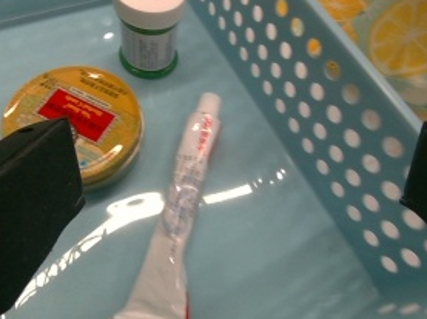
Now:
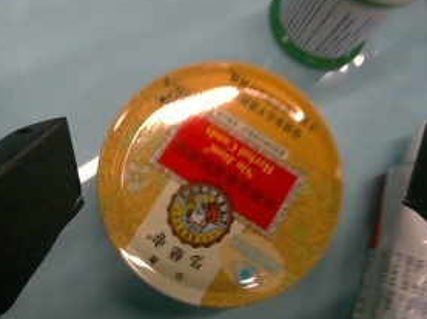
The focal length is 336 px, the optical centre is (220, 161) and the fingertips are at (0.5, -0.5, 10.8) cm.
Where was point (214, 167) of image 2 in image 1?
[69, 114]
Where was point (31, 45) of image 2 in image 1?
out of view
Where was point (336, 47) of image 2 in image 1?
[149, 62]
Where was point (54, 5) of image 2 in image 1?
out of view
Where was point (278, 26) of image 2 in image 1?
[126, 63]
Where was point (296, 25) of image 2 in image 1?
[127, 54]
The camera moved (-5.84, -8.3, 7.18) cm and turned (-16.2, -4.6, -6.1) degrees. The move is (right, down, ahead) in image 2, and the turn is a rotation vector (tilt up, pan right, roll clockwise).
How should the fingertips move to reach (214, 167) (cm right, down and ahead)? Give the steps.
Same point in image 1: (69, 114)
Lens distortion: small
Without the rotation = (69, 114) rotated by (16.2, 4.6, 6.1) degrees = (100, -2)
Parallax in y = -2 - 167 = -169 px
Pixels from centre = -2 - 161 = -163 px
Depth = (focal length * move down - pixels from centre * move ahead) / parallax = (336 * (-8.3) - (-163) * 7.18) / (-169) = (-2788.8 - (-1170.34)) / (-169) = -1618.46 / (-169) = 9.6 cm
Right of the camera = (x - centre x) * depth / focal length = (214 - 220) * 9.6 / 336 = -0.2 cm
Down from the camera = (y - centre y) * depth / focal length = (167 - 161) * 9.6 / 336 = 0.2 cm
Offset = (right, down, depth) - fingertips = (-0.2, 0.2, 9.6) - (0.5, -0.5, 10.8) = (-0.7, 0.7, -1.2) cm
Between the fingers? yes
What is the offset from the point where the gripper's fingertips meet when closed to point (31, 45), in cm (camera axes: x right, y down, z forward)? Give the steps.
Same point in image 1: out of view, so can't triangulate
Estimated depth ~ 12.0 cm
Right of the camera = (x - centre x) * depth / focal length = (31 - 220) * 12.0 / 336 = -6.8 cm
Down from the camera = (y - centre y) * depth / focal length = (45 - 161) * 12.0 / 336 = -4.1 cm
Offset = (right, down, depth) - fingertips = (-6.8, -4.1, 12.0) - (0.5, -0.5, 10.8) = (-7.3, -3.6, 1.2) cm
Between the fingers? no
